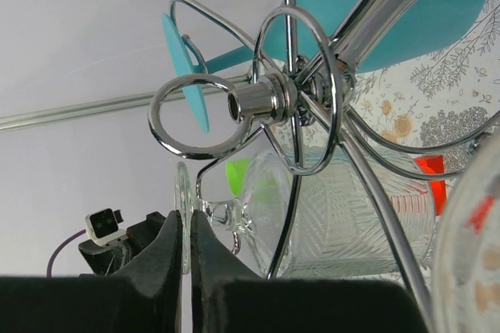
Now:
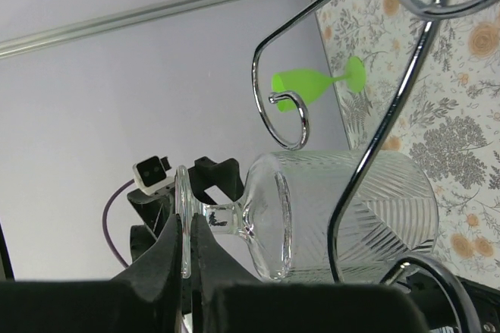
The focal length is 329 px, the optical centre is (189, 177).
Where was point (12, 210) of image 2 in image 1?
out of view
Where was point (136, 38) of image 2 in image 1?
[104, 125]
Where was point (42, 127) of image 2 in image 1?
[1, 205]
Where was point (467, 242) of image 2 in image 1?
hidden
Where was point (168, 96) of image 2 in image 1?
[131, 178]
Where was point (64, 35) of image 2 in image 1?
[35, 119]
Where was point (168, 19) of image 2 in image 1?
[134, 110]
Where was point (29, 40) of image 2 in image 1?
[0, 122]
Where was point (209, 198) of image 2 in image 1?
hidden
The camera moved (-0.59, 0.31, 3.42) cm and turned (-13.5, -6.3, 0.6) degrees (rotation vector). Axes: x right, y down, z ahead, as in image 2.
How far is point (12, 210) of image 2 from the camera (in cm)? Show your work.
In image 1: out of view, so can't triangulate
Depth by eye: about 88.3 cm
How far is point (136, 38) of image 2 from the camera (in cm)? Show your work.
In image 1: (104, 125)
Lens distortion: small
Without the rotation = (104, 125) rotated by (13.5, 6.3, -0.6) degrees = (136, 44)
Parallax in y = 44 - 38 = 6 px, too small to triangulate
Depth by eye: about 87.3 cm
